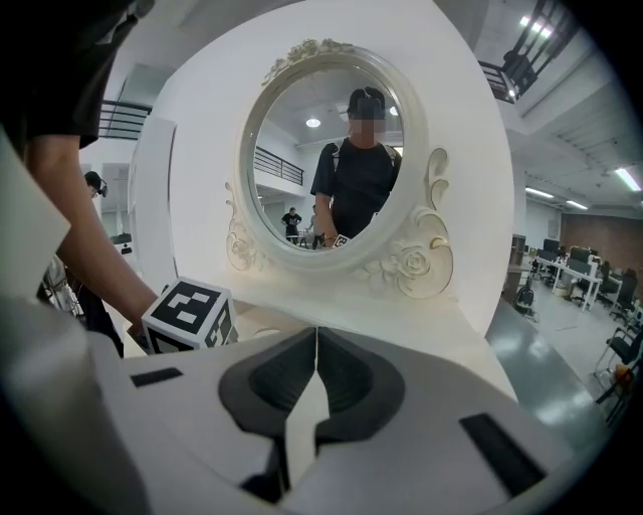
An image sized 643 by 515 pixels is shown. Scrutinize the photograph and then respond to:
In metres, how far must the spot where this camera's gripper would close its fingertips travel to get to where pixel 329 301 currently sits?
0.23

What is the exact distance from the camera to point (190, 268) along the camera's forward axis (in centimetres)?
71.4

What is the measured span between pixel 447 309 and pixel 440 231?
0.533ft

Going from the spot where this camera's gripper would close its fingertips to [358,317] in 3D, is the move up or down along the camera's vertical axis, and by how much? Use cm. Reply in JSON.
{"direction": "down", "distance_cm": 6.5}

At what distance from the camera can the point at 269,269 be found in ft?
1.43

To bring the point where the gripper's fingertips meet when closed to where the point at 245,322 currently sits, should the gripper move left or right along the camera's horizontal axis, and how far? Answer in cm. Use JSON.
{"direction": "left", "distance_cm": 20.3}

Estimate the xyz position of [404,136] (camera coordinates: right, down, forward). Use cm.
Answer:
(16.0, -22.9, 22.6)

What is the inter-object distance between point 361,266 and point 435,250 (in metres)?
0.15

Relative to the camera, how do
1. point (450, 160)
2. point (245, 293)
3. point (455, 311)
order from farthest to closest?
1. point (245, 293)
2. point (455, 311)
3. point (450, 160)

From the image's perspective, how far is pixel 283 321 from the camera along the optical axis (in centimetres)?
35.9

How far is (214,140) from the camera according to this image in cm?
44.4

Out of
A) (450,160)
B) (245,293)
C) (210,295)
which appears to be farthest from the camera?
(245,293)

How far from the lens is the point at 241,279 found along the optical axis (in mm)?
484

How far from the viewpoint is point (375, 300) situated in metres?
0.32

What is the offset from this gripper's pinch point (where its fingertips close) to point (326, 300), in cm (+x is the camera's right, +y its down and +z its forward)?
(1.7, 5.2, 23.3)

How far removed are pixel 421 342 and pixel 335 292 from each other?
0.21 metres

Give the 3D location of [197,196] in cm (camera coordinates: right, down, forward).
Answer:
(-56.3, -26.4, 54.8)

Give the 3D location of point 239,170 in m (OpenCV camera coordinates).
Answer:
(-0.250, -0.257, 0.394)

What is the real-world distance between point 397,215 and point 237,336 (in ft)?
1.07

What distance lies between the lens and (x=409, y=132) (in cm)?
21.8

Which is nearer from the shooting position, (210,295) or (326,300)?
(210,295)

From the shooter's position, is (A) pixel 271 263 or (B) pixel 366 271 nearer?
(B) pixel 366 271

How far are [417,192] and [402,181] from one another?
1.37 inches

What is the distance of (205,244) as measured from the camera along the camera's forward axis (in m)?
0.57

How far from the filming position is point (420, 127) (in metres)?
0.20

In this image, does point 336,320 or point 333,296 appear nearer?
point 336,320

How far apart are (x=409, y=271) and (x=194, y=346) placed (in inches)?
12.79
